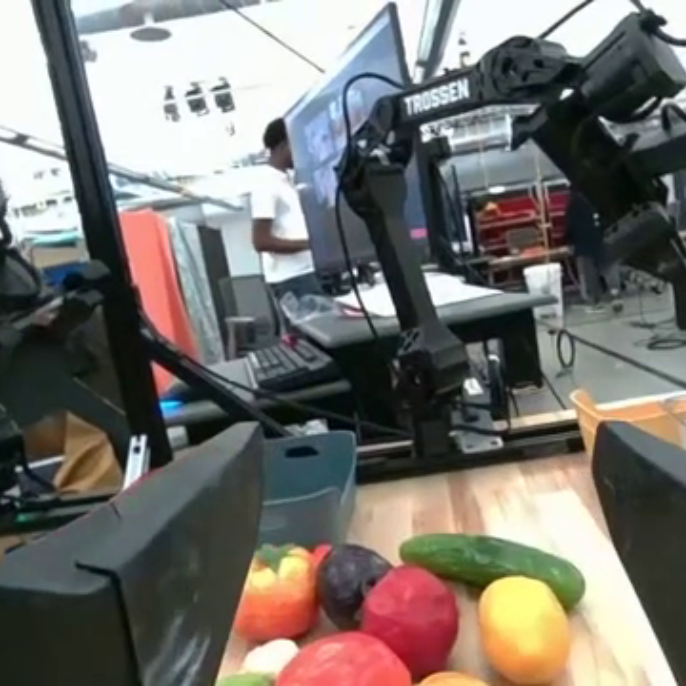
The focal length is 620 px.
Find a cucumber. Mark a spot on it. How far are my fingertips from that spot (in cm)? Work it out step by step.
Where the fingertips would meet: pixel (432, 452), depth ≈ 10.9 cm
Cucumber: pixel (465, 559), depth ≈ 50.3 cm
Ahead = object depth - fingertip depth = 50.3 - 10.9 = 39.4 cm
Right of the fingertips ≈ 6.5 cm
Down from the fingertips ≈ 15.4 cm
Distance = √(ahead² + right² + down²) = √(39.4² + 6.5² + 15.4²) = 42.8 cm
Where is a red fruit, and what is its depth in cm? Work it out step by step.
Position in the image: (410, 610)
Edge pixels: (378, 585), (451, 649)
Size in pixels = √((451 - 378)² + (649 - 585)²) = 97 px
Real size ≈ 6.2 cm
Depth = focal length × real size / size in pixels = 620 × 6.2 / 97 = 39.6 cm
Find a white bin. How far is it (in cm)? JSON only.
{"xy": [542, 275], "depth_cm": 521.9}
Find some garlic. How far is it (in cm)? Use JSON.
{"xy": [271, 656], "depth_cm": 41.9}
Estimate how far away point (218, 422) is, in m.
1.076
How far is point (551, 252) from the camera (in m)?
5.309
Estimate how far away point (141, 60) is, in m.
4.670
